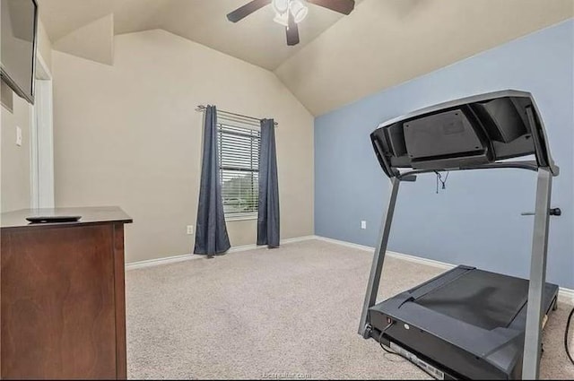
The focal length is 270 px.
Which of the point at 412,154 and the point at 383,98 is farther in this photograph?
the point at 383,98

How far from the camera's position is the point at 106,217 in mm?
1169

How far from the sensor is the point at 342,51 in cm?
346

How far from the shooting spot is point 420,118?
3.51 ft

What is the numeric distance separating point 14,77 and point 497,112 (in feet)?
7.18

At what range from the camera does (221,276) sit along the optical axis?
2.71m

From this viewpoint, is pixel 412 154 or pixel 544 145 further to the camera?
pixel 412 154

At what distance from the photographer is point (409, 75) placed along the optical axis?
3312 millimetres

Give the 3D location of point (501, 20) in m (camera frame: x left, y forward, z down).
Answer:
(-1.96, 2.42, -1.56)

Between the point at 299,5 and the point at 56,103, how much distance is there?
2.52 metres

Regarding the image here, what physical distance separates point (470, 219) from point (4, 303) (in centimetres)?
344

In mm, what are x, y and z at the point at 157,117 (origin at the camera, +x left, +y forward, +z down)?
(1568, 3207, -879)

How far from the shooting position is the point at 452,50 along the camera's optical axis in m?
2.84

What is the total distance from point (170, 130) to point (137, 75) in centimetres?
69

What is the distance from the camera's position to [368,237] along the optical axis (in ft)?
12.7

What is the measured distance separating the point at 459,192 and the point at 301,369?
2.83 metres

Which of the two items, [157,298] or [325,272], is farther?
[325,272]

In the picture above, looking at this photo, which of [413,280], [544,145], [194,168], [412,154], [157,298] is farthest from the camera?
[194,168]

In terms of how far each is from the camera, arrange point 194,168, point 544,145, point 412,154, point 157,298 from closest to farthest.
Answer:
point 544,145 < point 412,154 < point 157,298 < point 194,168

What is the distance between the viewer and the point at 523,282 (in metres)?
2.02

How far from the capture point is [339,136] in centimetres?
433

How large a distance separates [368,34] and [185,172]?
2.78 metres

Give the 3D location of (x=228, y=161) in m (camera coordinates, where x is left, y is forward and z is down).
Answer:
(0.85, 3.85, -0.42)
